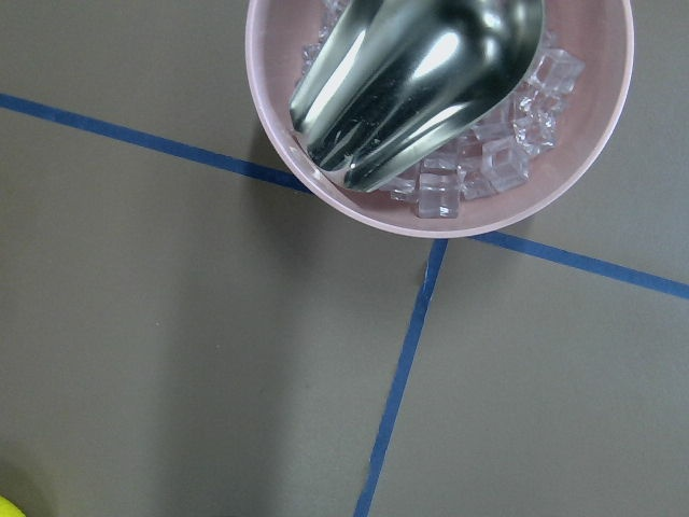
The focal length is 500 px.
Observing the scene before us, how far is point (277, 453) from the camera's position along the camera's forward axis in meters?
0.362

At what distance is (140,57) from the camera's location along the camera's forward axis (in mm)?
353

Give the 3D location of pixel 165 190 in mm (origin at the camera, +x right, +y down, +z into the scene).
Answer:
(-129, -48, 356)

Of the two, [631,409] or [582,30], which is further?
[631,409]

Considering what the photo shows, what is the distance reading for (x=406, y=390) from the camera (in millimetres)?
360

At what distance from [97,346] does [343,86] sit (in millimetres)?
254

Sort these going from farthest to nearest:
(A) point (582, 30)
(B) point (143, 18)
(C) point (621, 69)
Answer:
(B) point (143, 18) → (A) point (582, 30) → (C) point (621, 69)

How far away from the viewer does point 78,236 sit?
35.8cm

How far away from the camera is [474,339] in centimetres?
35.8

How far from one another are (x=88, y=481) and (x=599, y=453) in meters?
0.373

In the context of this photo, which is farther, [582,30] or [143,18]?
[143,18]

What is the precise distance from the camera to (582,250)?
35.6 cm

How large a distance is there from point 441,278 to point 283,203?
0.126 m

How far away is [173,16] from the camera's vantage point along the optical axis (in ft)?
1.155

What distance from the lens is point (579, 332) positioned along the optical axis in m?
0.357

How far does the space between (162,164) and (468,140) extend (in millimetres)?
213

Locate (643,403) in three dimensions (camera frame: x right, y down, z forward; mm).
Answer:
(215, 106, 359)

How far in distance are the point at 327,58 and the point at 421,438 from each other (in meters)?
0.265

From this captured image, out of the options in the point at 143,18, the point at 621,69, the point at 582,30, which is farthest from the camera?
the point at 143,18

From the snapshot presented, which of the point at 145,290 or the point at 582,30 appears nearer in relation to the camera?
the point at 582,30

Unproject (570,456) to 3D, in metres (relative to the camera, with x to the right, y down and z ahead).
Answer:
(0.163, 0.145, 0.361)

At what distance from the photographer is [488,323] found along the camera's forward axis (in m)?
0.358

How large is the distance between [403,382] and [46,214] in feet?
0.931
